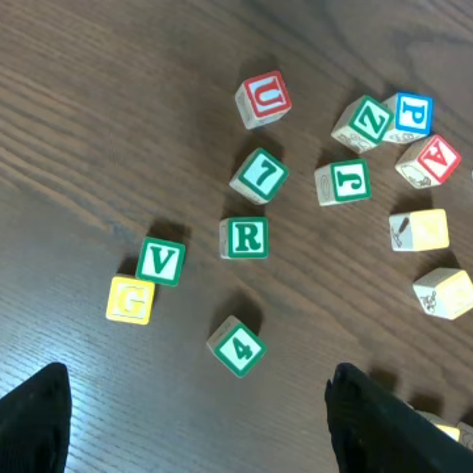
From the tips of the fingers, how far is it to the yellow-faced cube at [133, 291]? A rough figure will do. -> ~21cm
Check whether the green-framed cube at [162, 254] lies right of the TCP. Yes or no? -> no
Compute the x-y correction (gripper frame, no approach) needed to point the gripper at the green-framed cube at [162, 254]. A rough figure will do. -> 2cm to the left; 7cm down
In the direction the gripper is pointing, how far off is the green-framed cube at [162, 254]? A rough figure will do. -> ~20cm
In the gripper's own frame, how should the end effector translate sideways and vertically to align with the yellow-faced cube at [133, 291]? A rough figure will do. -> 4cm to the left; 9cm down
